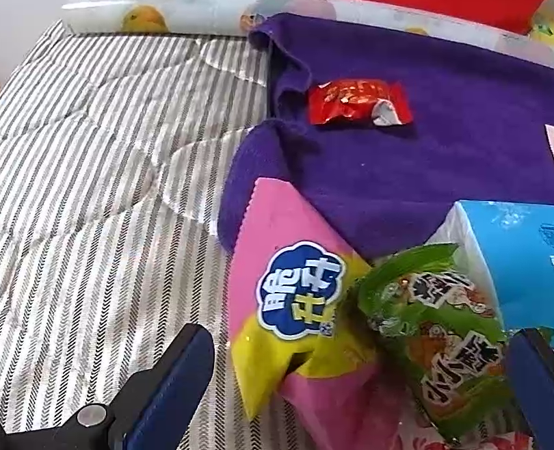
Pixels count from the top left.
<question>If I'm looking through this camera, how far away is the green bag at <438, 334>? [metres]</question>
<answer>I'd say 0.142 m.</answer>
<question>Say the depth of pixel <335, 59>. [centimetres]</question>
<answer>Its depth is about 33.9 cm.</answer>
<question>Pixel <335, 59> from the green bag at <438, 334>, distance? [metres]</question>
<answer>About 0.268 m apart.</answer>
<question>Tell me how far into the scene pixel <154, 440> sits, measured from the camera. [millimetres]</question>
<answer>Estimated at 76 mm.</answer>
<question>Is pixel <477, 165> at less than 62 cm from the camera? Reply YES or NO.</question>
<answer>YES</answer>
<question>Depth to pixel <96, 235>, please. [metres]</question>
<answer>Depth: 0.229 m.</answer>
